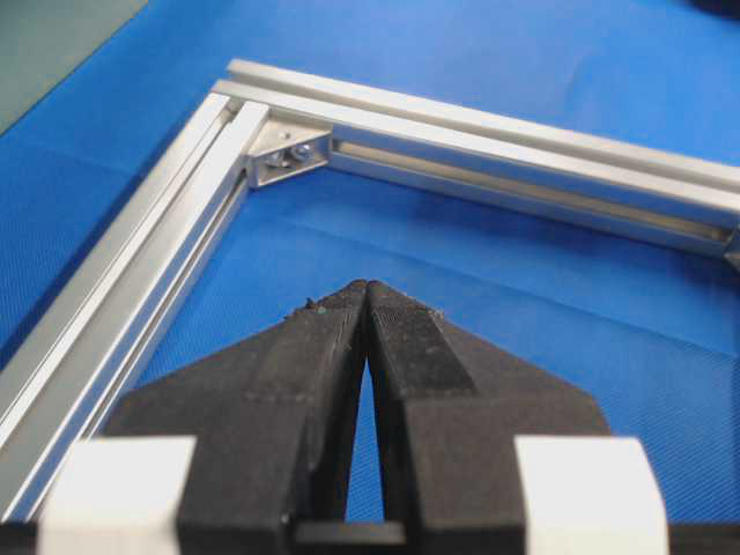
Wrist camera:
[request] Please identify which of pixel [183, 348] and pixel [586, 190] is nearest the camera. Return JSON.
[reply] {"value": "pixel [183, 348]"}
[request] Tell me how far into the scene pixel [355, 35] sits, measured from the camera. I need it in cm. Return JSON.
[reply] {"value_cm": 42.3}
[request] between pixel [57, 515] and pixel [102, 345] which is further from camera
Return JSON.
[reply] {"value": "pixel [102, 345]"}
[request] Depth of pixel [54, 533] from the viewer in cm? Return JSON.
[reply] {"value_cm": 6.1}
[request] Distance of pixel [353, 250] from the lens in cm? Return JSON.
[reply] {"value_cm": 31.1}
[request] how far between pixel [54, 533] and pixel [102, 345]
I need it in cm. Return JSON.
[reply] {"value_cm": 19.6}
